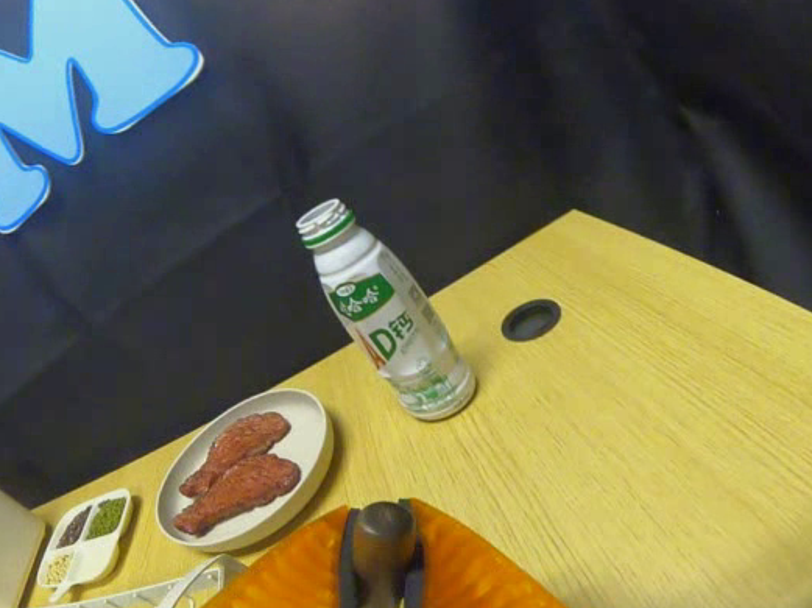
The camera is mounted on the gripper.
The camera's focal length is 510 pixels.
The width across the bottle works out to 6 centimeters.
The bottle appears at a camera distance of 33 centimeters.
